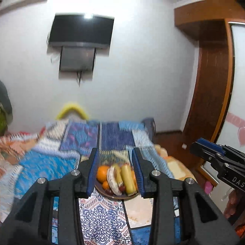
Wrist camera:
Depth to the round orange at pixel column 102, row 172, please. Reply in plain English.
Roughly 37.7 centimetres.

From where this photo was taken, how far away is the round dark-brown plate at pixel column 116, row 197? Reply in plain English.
Somewhere near 31.5 centimetres.

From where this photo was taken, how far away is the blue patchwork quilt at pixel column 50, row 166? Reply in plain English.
Roughly 36.5 centimetres.

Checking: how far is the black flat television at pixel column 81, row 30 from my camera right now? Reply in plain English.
93.7 centimetres.

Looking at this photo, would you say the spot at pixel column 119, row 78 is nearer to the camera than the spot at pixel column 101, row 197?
no

